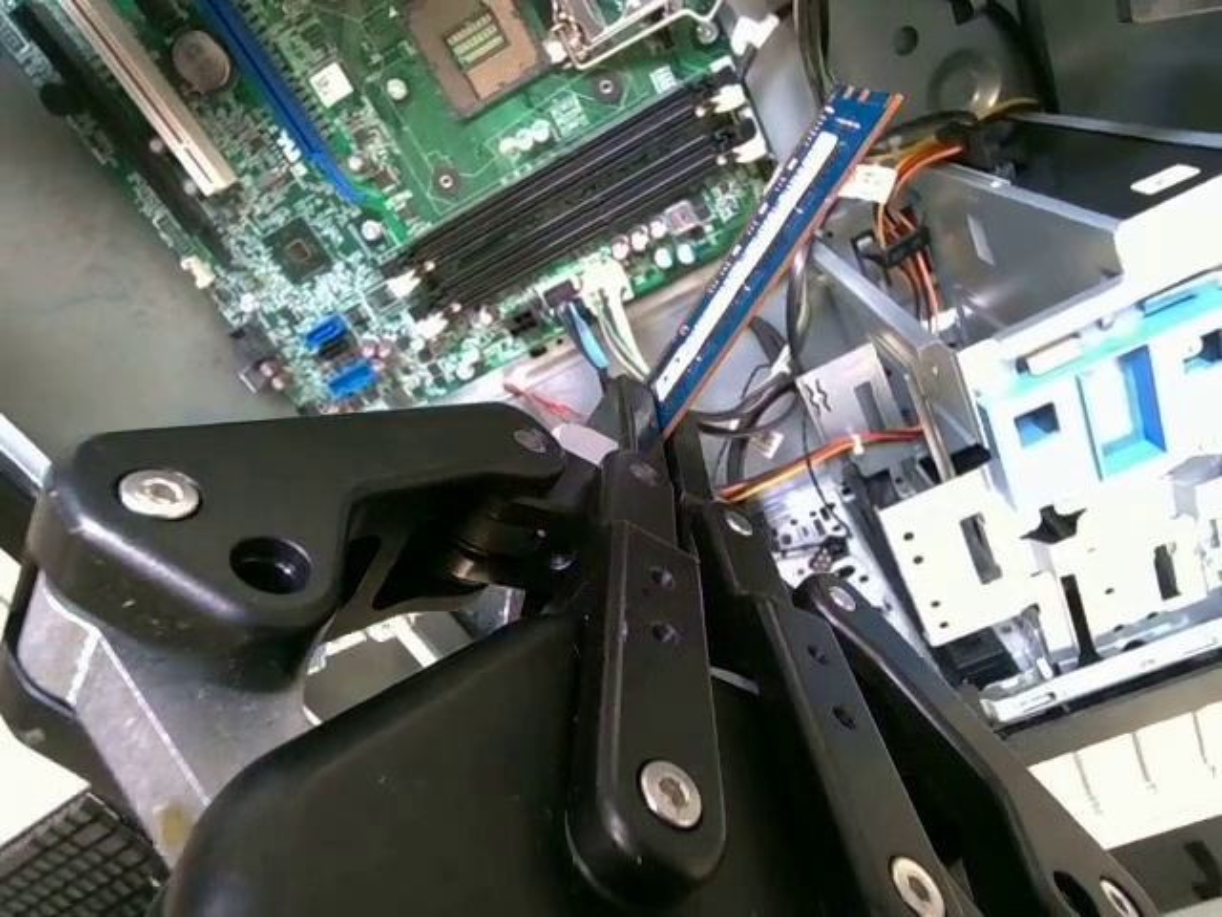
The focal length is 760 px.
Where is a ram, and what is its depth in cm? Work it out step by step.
Pixel: (764, 237)
Endpoints: (657, 408), (868, 92)
Size in pixels = √((868 − 657)² + (408 − 92)²) = 380 px
Actual size ≈ 7.0 cm
Distance = focal length × actual size ÷ size in pixels = 760 × 7.0 ÷ 380 = 14.0 cm
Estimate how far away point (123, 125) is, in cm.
29.2
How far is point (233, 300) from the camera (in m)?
0.332
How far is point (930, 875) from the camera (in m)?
0.067
